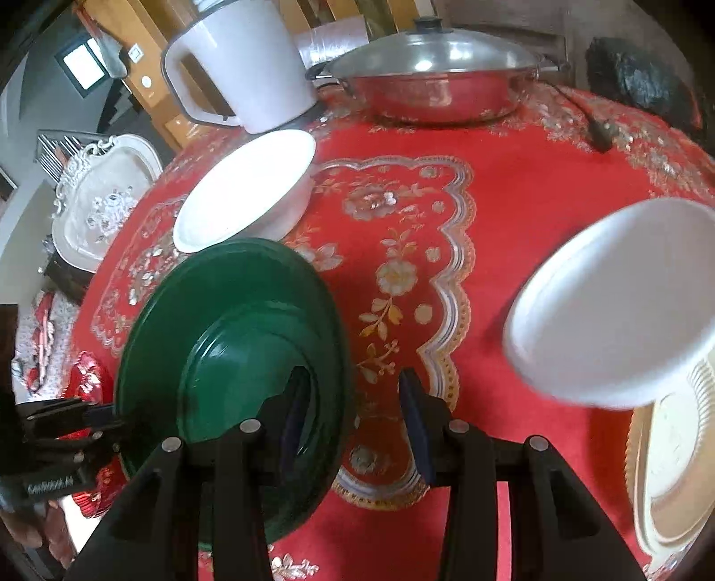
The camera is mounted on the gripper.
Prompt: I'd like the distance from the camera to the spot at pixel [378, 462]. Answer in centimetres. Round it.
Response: 13 centimetres

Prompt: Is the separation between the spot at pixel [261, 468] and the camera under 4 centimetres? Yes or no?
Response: No

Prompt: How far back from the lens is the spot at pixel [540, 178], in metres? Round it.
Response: 0.18 metres

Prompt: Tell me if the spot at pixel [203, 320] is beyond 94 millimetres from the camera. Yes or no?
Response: Yes

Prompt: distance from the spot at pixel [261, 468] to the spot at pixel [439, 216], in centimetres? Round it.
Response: 19 centimetres

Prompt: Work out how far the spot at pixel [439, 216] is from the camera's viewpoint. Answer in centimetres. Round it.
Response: 19 centimetres

